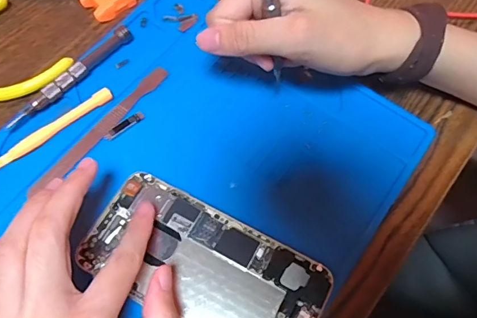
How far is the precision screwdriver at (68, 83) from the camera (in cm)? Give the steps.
Edge pixels: (6, 129), (129, 30)
Actual size parallel to the image plane ≈ 10.6 cm
Size in the image = √((129 − 6)² + (129 − 30)²) = 158 px
Focal length ≈ 420 px
Depth = focal length × actual size ÷ size in the image = 420 × 10.6 ÷ 158 = 28.2 cm
